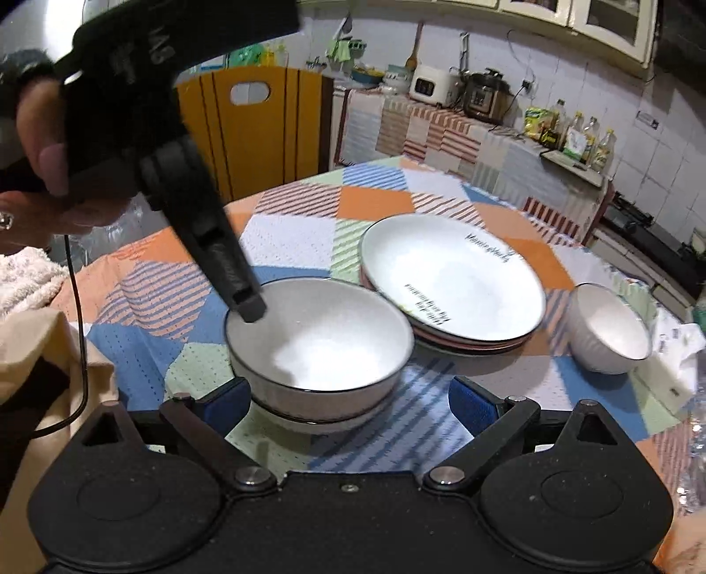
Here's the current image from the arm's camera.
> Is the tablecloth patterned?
Yes, it has a multicolored patchwork pattern.
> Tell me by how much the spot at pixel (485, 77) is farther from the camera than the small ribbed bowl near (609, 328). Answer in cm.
91 cm
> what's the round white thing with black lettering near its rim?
a plate, on top of a stack
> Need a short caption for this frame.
Gripper over a table of dishes
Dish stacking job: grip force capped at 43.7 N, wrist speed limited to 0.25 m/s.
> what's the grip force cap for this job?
43.7 N
